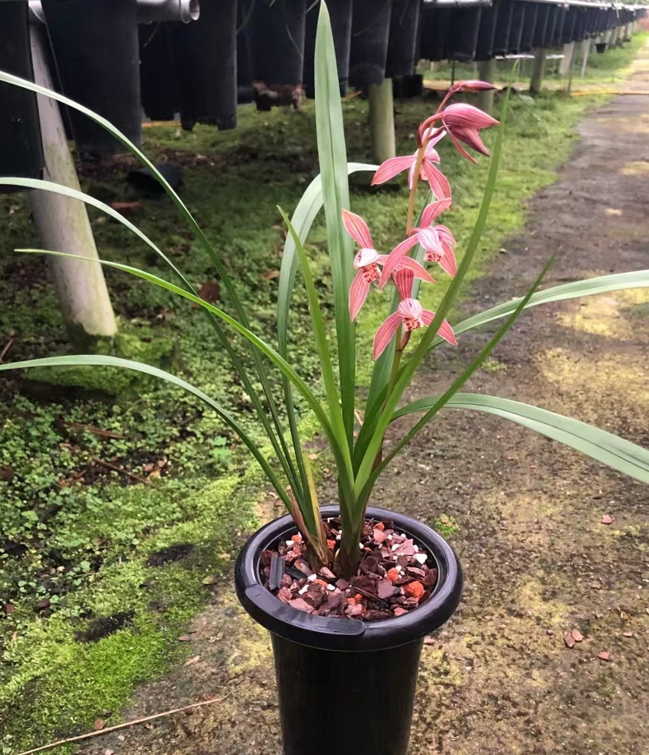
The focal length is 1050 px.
(1) Which is the far one, the pink orchid flower located at x=371, y=262 or the orchid leaf located at x=286, y=291? Return JSON.
Solution: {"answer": "orchid leaf"}
(2) Quick check: how far is the orchid leaf located at x=286, y=291 from the long green leaf located at x=333, y=208? Use cm. Return JSON.
Solution: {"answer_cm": 10.3}
(3) Sanity check: how long is the black container rim located at x=338, y=625 really? Use cm. Return JSON.
Solution: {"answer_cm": 17.9}
(4) how far away is the black container rim located at x=338, y=625 from the camera in this shot
Use cm. Return JSON.
Solution: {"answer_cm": 81.9}
